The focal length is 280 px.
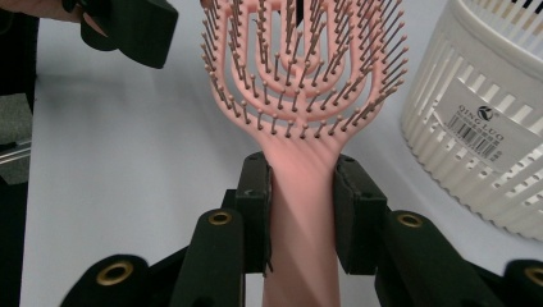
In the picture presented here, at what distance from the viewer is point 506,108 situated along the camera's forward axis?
12.9 cm

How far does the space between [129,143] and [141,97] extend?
0.06 meters

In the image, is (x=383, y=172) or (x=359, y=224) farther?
(x=383, y=172)

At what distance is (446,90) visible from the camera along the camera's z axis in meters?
0.16

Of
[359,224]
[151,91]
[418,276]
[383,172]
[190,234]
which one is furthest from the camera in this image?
[151,91]

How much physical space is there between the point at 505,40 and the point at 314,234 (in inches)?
4.72

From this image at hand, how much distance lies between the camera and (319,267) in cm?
8.1

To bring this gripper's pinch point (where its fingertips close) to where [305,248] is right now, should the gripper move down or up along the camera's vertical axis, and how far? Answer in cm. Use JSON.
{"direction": "down", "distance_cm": 2.1}

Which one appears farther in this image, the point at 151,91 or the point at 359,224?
the point at 151,91

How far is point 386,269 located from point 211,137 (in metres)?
0.18

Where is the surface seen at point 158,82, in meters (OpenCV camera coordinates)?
(-0.109, -0.068, 0.267)

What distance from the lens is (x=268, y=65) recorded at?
8.2 centimetres

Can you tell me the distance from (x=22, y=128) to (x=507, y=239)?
152.8 centimetres

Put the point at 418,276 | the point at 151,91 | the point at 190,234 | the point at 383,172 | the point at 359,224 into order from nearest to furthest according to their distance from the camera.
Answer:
the point at 418,276 < the point at 359,224 < the point at 190,234 < the point at 383,172 < the point at 151,91

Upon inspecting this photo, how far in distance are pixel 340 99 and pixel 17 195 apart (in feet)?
0.94

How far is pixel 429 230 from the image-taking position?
6.4 centimetres

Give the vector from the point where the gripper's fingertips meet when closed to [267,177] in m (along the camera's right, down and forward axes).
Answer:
(-0.010, 0.001, -0.029)

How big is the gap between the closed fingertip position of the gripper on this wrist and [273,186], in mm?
27

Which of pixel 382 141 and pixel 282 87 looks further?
pixel 382 141

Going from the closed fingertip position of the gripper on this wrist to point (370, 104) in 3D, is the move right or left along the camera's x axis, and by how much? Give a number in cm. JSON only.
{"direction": "right", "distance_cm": 2.2}

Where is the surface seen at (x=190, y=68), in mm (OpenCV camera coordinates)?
(-82, -86, 280)

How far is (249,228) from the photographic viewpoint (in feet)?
0.24

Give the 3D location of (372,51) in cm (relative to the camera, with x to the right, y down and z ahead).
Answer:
(3.2, -3.2, 8.7)

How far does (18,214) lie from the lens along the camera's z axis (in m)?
0.22

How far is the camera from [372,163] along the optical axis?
205 millimetres

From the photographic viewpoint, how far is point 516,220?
0.522 feet

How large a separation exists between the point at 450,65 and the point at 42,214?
27.1 cm
